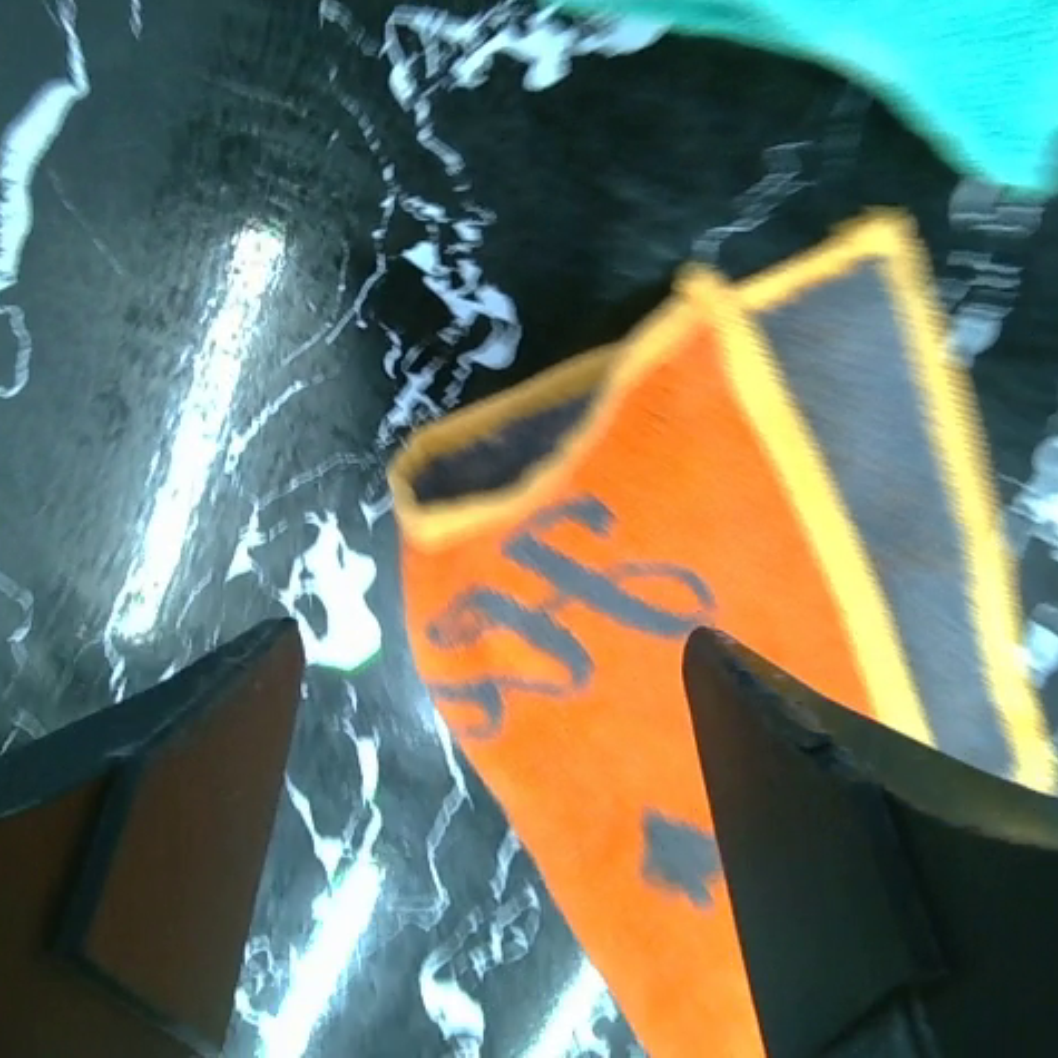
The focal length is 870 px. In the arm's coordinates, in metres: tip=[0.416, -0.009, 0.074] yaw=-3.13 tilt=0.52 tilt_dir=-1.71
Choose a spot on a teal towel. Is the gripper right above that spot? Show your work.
Teal towel: at (1007, 76)
Where the gripper would land: (475, 528)
Gap right in the image ≈ 0.105 m
Gap up in the image ≈ 0.097 m
Image right, in the arm's axes = (cos(yaw), sin(yaw)) = (cos(-3.13), sin(-3.13)) = (-1.000, -0.012)
Image up, in the arm's axes = (-sin(yaw), cos(yaw)) = (0.012, -1.000)
Move = gap right × image right + gap up × image up = 0.105 × (-1.000, -0.012) + 0.097 × (0.012, -1.000) = (-0.104, -0.098) m
New position = tip + move = (0.416, -0.009) + (-0.104, -0.098) = (0.312, -0.107) m
Length of the move = √((-0.104)² + (-0.098)²) = 0.143 m
Lined up (within 0.02 m)? 0.143 ≥ 0.02, so no
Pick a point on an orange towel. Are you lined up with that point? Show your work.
Orange towel: at (667, 484)
Where the gripper would land: (475, 528)
Gap right in the image ≈ 0.045 m
Gap up in the image ≈ 0.010 m
Image right, in the arm's axes = (cos(yaw), sin(yaw)) = (cos(-3.13), sin(-3.13)) = (-1.000, -0.012)
Image up, in the arm's axes = (-sin(yaw), cos(yaw)) = (0.012, -1.000)
Move = gap right × image right + gap up × image up = 0.045 × (-1.000, -0.012) + 0.010 × (0.012, -1.000) = (-0.045, -0.011) m
New position = tip + move = (0.416, -0.009) + (-0.045, -0.011) = (0.371, -0.020) m
Length of the move = √((-0.045)² + (-0.011)²) = 0.046 m
Lined up (within 0.02 m)? 0.046 ≥ 0.02, so no
